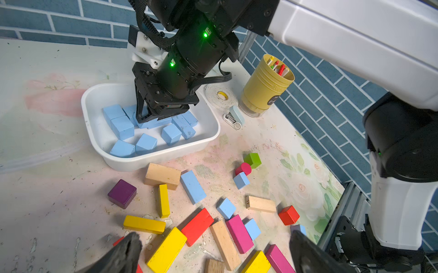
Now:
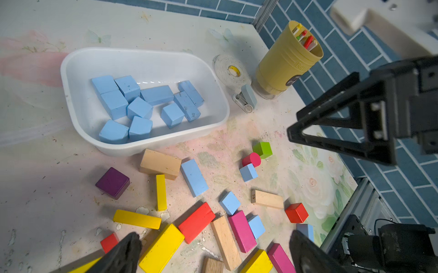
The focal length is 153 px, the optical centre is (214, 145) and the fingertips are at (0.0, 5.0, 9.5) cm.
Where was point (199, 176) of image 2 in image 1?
[197, 185]
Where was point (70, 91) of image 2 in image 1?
[88, 117]
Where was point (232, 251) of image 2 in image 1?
[231, 251]
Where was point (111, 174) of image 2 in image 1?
[120, 185]
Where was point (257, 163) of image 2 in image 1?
[249, 171]
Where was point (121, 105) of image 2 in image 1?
[128, 128]
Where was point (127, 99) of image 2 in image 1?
[132, 123]
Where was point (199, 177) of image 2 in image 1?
[197, 186]
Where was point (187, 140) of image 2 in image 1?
[185, 155]
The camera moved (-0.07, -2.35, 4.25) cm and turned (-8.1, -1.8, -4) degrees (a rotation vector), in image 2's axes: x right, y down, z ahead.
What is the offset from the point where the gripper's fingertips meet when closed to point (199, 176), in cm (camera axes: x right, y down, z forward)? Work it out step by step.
In image 1: (197, 185)
Lens distortion: small
Without the rotation = (197, 185) rotated by (8.1, 1.8, 4) degrees = (200, 161)
Disparity in y = 161 − 176 = -15 px
Pixels from centre = 161 − 145 = 16 px
Depth = (focal length × move down − pixels from centre × move ahead) ÷ disparity = (153 × (-2.35) − 16 × 4.25) ÷ (-15) = (-359.55 − 68) ÷ (-15) = -427.55 ÷ (-15) = 28.5 cm
Right of the camera ≈ -2.8 cm
Down from the camera ≈ 5.3 cm
From the fingertips = (right, down, depth) − fingertips = (-2.8, 5.3, 28.5) − (0.0, 5.0, 9.5) = (-2.8, 0.3, 19.0) cm
Between the fingers? no
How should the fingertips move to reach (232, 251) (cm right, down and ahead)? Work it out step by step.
In image 1: (231, 251)
Lens distortion: small
Without the rotation = (231, 251) rotated by (8.1, 1.8, 4) degrees = (228, 223)
Disparity in y = 223 − 251 = -28 px
Pixels from centre = 223 − 145 = 78 px
Depth = (focal length × move down − pixels from centre × move ahead) ÷ disparity = (153 × (-2.35) − 78 × 4.25) ÷ (-28) = (-359.55 − 331.5) ÷ (-28) = -691.05 ÷ (-28) = 24.7 cm
Right of the camera ≈ 2.9 cm
Down from the camera ≈ 15.8 cm
From the fingertips = (right, down, depth) − fingertips = (2.9, 15.8, 24.7) − (0.0, 5.0, 9.5) = (2.9, 10.8, 15.2) cm
Between the fingers? no
